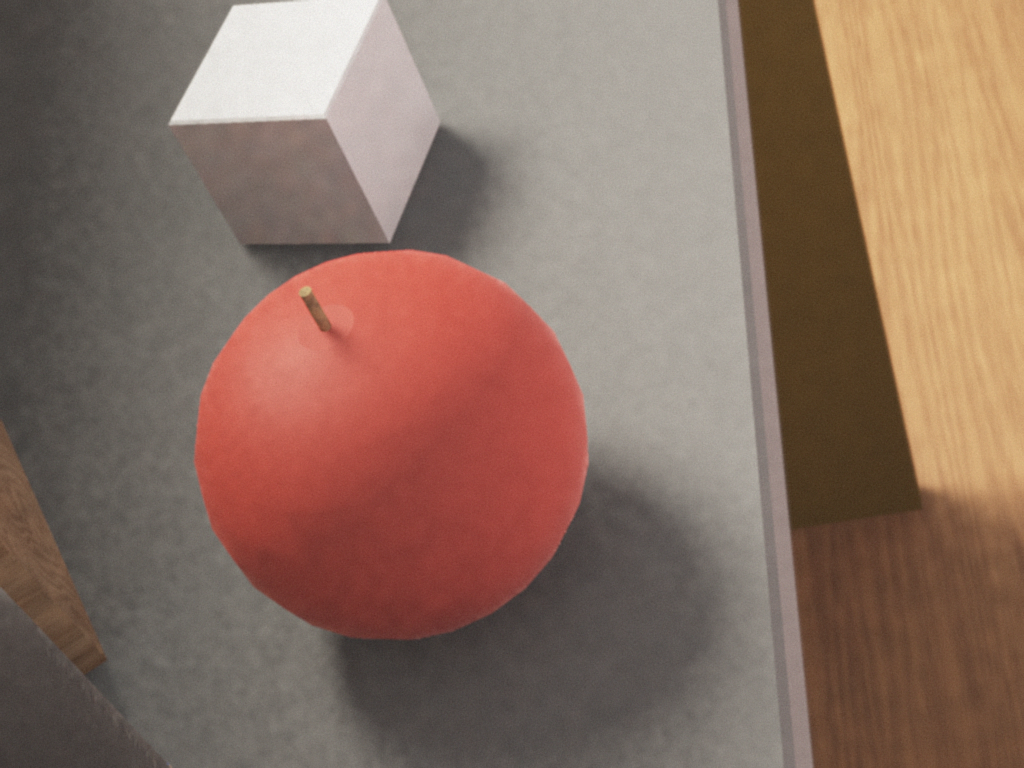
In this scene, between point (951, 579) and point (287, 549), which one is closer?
point (287, 549)

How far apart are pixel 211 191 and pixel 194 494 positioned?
0.09 metres

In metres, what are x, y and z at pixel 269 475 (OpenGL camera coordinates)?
(-0.045, -0.017, -0.319)

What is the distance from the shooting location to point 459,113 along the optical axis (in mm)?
475

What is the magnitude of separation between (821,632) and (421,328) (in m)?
0.85

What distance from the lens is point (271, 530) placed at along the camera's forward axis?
32.2 cm

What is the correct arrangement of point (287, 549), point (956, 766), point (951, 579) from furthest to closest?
point (951, 579), point (956, 766), point (287, 549)

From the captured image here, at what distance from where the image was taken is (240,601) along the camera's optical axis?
387 mm

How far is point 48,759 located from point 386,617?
0.20m

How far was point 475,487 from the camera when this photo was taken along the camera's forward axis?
0.32m

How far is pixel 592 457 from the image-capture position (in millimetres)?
383

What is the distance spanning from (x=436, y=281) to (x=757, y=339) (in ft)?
0.31

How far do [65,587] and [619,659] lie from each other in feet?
0.43

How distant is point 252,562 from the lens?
1.088 ft

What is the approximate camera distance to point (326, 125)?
41.8 cm

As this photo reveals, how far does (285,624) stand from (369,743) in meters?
0.04

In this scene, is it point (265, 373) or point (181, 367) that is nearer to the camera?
point (265, 373)

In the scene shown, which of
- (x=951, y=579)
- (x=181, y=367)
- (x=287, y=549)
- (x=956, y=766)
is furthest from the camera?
(x=951, y=579)

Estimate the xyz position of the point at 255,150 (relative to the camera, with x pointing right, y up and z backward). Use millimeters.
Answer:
(-65, 59, -433)

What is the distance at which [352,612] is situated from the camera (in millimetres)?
329

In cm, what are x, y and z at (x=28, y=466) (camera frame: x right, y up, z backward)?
(-12.3, -2.1, -43.6)

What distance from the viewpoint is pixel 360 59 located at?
43.1 cm
